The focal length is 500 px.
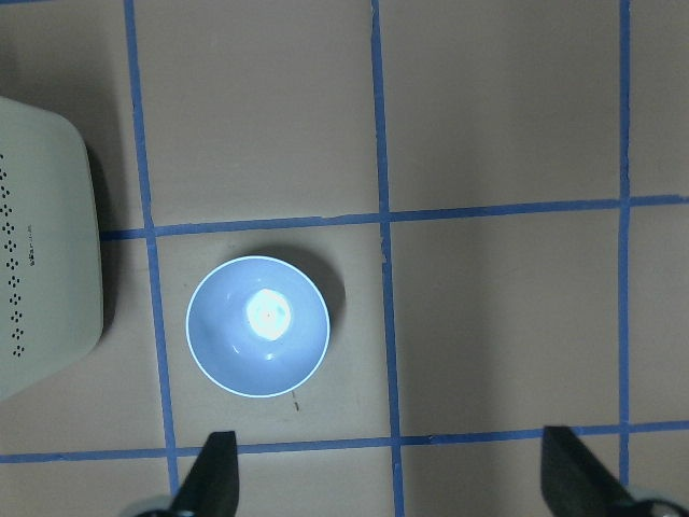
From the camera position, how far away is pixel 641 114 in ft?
1.58

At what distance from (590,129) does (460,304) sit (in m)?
0.21

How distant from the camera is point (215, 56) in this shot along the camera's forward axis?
1.571 feet

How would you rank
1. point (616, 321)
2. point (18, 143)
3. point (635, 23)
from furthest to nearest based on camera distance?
point (616, 321) > point (635, 23) > point (18, 143)

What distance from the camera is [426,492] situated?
54.1 cm

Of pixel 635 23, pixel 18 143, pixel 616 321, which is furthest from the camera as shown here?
pixel 616 321

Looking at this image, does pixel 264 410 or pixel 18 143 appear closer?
pixel 18 143

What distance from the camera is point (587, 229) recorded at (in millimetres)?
500

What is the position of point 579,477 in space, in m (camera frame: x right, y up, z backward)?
(0.053, -0.051, -0.117)

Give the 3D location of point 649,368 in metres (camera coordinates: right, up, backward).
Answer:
(0.308, -0.117, -0.522)

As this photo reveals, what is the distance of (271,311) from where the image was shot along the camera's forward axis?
51.0 cm

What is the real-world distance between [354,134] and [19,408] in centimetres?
45.8

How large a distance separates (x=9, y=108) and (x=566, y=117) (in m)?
0.48

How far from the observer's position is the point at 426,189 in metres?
0.50

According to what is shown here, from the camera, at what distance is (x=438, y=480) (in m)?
0.54

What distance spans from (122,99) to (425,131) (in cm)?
29.6

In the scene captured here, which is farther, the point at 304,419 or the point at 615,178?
the point at 304,419

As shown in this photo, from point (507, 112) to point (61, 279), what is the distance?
1.411 ft

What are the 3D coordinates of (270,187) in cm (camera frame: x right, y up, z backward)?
(-8.2, 6.8, -50.0)

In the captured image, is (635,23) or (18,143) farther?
(635,23)

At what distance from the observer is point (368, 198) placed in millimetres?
500

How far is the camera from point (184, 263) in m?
0.51

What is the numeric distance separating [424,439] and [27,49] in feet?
1.82
